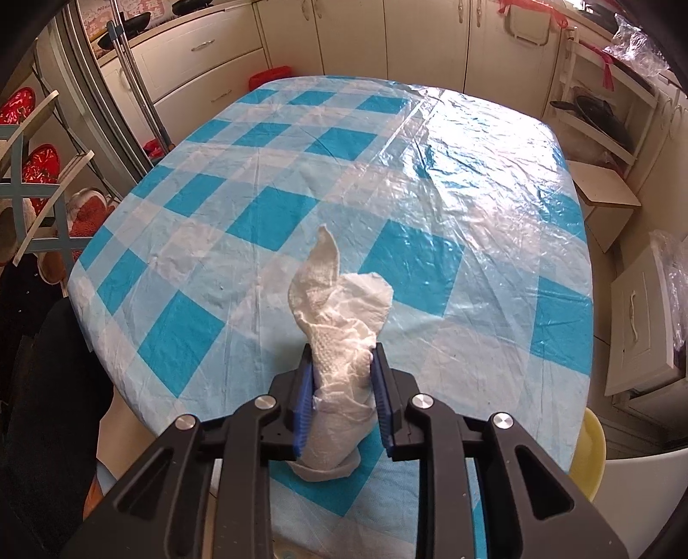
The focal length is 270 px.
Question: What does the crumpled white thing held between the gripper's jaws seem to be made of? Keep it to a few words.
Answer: Soft paper, like paper towel

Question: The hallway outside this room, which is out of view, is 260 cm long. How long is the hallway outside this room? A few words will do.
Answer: 260 cm

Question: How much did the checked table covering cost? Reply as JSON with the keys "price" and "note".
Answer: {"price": null, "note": "The photo doesn't show what it cost."}

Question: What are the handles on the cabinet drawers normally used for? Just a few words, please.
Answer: Pulling the drawers open

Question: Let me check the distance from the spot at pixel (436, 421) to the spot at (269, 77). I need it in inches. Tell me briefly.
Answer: It's about 60.5 inches.

